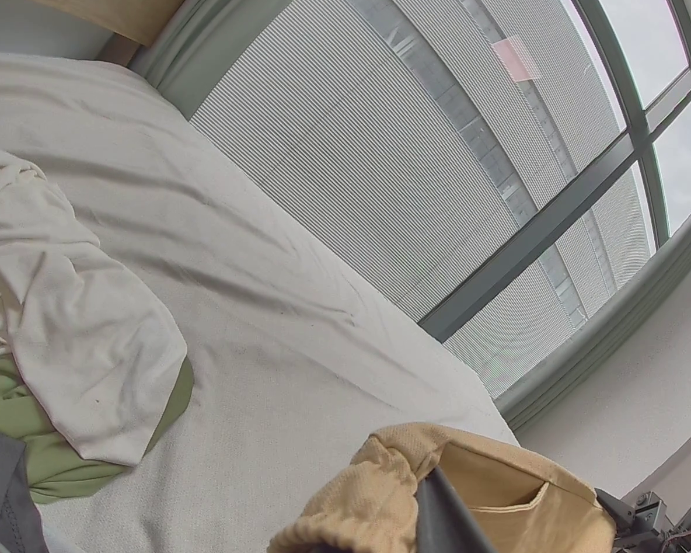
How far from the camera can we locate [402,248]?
50.17 inches

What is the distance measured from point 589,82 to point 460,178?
86.3cm

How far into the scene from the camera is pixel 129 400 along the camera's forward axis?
187 millimetres

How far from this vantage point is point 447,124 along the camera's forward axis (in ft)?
3.533

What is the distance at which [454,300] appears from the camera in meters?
1.389

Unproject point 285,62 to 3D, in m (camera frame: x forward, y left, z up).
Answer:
(0.923, 0.225, 0.725)

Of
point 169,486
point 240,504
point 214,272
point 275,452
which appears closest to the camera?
point 169,486

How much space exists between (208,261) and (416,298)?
3.630 ft

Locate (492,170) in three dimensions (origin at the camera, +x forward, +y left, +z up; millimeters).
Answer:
(1179, -619, 474)

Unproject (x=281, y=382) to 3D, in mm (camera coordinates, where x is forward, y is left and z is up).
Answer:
(357, 81, -127)

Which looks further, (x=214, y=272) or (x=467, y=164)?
(x=467, y=164)

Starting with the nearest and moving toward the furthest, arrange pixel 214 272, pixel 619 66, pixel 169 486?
pixel 169 486
pixel 214 272
pixel 619 66

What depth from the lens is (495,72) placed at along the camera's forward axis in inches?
39.35

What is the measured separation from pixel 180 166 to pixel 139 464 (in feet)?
1.879

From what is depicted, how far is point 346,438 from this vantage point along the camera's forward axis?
0.355m

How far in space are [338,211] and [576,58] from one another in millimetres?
1319

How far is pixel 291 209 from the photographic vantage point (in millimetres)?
1133

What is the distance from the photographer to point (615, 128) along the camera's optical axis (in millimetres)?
1128

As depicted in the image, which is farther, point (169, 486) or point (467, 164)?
point (467, 164)

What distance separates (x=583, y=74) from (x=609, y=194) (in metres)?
0.625

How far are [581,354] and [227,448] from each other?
1.938 m

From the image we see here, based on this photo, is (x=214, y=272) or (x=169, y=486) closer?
(x=169, y=486)

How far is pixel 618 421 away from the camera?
121.6 cm
